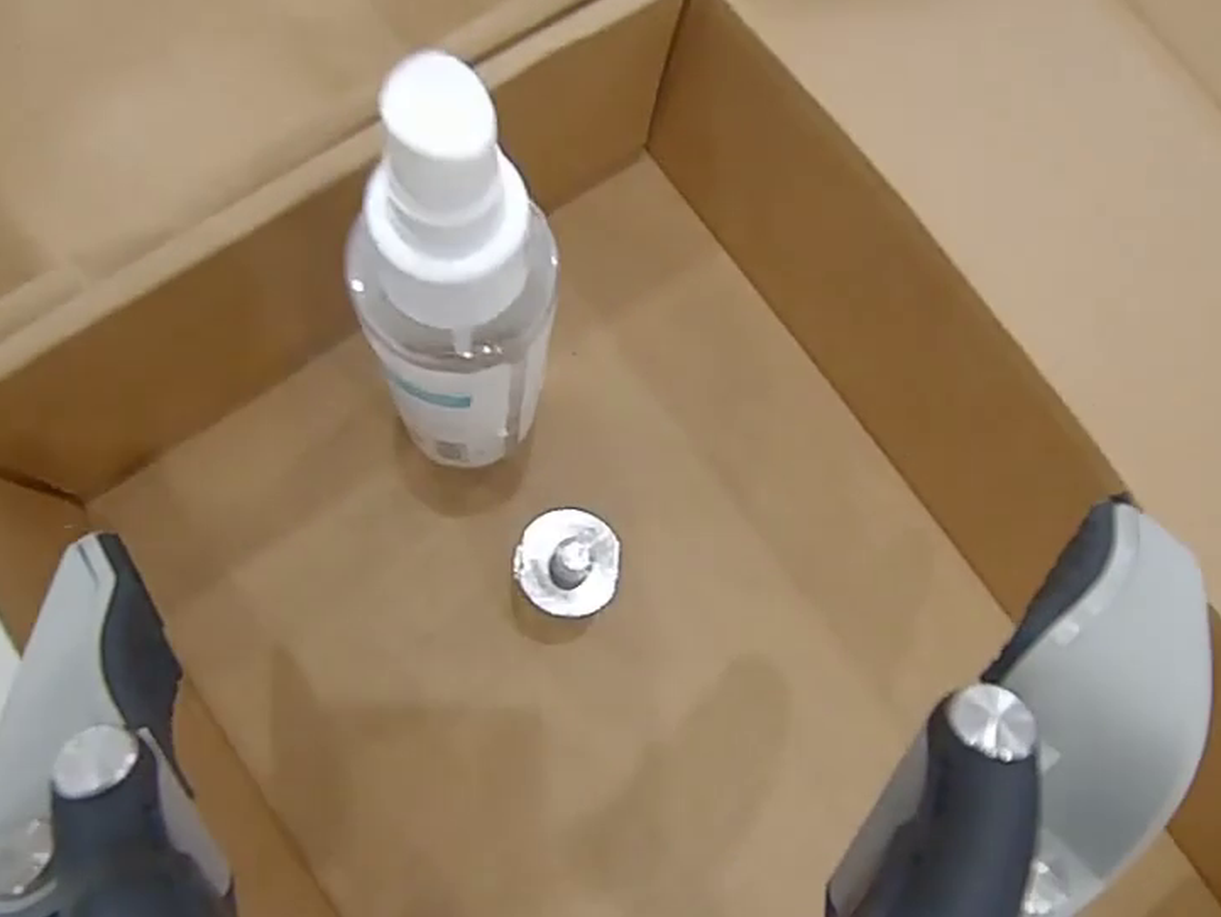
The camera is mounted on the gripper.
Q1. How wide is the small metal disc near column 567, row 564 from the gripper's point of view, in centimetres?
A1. 2.5 cm

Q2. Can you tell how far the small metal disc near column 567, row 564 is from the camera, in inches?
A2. 7.3 in

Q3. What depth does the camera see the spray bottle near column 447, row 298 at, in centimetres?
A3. 13.3 cm

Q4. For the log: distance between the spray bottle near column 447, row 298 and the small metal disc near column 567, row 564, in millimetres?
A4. 75 mm

